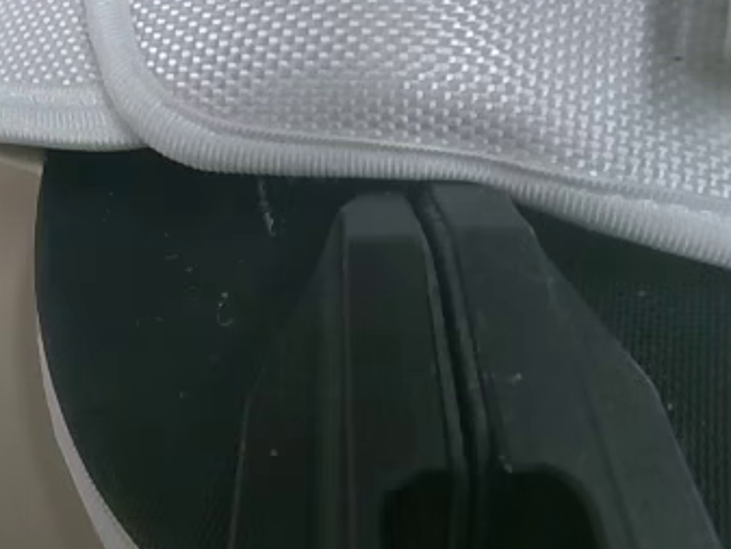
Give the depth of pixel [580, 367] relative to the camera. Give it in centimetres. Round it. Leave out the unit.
6
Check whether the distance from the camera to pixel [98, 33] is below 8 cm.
No
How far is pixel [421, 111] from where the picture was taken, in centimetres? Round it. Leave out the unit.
9
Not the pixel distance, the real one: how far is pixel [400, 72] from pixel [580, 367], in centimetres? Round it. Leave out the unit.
4
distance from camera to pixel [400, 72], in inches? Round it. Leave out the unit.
4
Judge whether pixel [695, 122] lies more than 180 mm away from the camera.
No
